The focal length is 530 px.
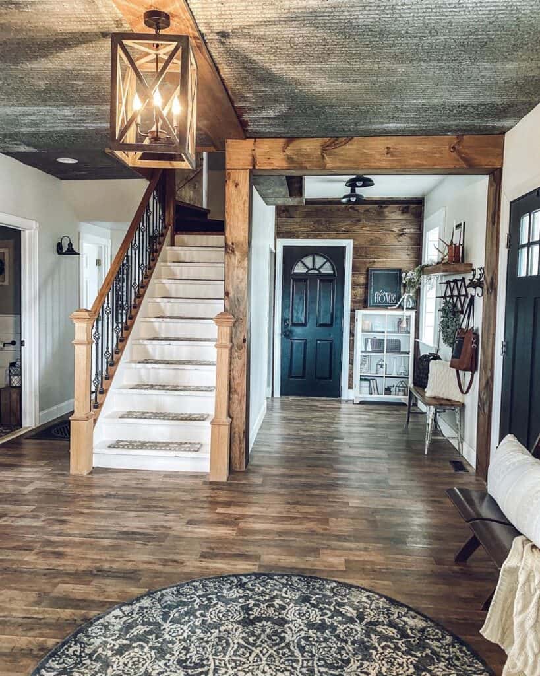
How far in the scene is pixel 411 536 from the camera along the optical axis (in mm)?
3037

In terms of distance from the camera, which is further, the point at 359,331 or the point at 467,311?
the point at 359,331

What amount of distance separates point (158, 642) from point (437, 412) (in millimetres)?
4161

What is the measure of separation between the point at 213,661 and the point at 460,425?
3.51m

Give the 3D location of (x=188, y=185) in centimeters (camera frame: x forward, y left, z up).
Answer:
(738, 114, 211)

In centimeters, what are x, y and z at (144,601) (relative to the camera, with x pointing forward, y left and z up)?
(233, 55, -115)

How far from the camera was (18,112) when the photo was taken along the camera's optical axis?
3.63 metres

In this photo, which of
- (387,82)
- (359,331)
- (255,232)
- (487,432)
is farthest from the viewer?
(359,331)

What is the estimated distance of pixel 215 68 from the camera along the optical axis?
2.77 metres

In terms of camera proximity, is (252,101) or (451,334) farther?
(451,334)

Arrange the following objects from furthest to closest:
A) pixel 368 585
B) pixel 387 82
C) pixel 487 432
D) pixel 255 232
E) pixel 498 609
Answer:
1. pixel 255 232
2. pixel 487 432
3. pixel 387 82
4. pixel 368 585
5. pixel 498 609

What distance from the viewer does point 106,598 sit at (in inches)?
92.6

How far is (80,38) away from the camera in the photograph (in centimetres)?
252

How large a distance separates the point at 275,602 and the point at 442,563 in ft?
3.09

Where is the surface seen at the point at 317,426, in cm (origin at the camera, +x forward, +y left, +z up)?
(567, -51, -95)

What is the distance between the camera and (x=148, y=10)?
204cm

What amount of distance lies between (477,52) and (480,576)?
8.39ft

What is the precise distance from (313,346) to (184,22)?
5481 millimetres

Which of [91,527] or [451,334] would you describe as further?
[451,334]

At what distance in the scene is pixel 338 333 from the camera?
7.35 metres

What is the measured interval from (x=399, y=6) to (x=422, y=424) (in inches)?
178

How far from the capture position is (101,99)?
10.9 ft

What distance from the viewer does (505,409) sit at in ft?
12.1
